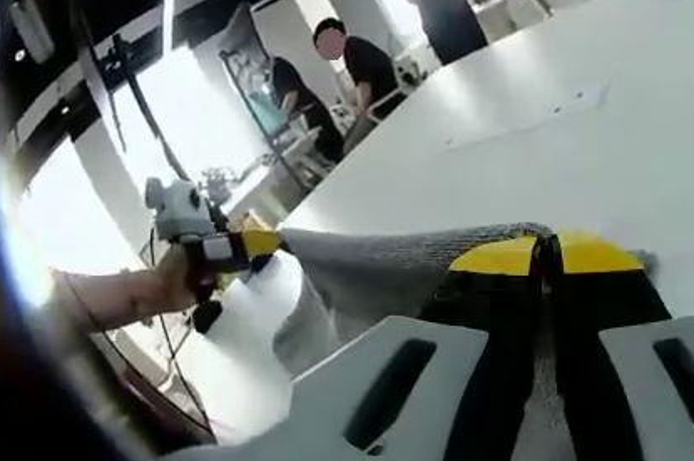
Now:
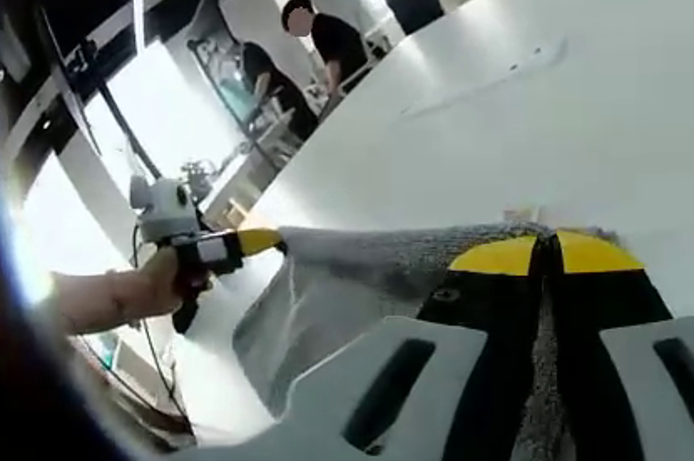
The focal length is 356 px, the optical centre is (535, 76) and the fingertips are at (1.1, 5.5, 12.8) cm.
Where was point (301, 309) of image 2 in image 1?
[338, 320]
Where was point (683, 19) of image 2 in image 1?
out of view
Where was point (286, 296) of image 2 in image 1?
[317, 305]
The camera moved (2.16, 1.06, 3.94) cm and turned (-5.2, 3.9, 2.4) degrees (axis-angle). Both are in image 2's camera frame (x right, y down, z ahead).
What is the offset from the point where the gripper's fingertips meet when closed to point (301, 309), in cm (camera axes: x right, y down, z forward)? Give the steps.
Same point in image 1: (338, 320)
Lens distortion: too large to triangulate
Depth ≈ 17.4 cm
Right of the camera ≈ -17.1 cm
Down from the camera ≈ 17.2 cm
From the fingertips = (right, down, depth) − fingertips = (-17.1, 17.2, 17.4) − (1.1, 5.5, 12.8) = (-18.2, 11.7, 4.6) cm
Is that point where the fingertips would close? no
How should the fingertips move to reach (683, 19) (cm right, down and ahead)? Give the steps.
Same point in image 1: out of view, so can't triangulate
Depth ≈ 29.4 cm
Right of the camera ≈ 13.1 cm
Down from the camera ≈ -5.1 cm
From the fingertips = (right, down, depth) − fingertips = (13.1, -5.1, 29.4) − (1.1, 5.5, 12.8) = (12.0, -10.6, 16.6) cm
Is that point where the fingertips would close? no
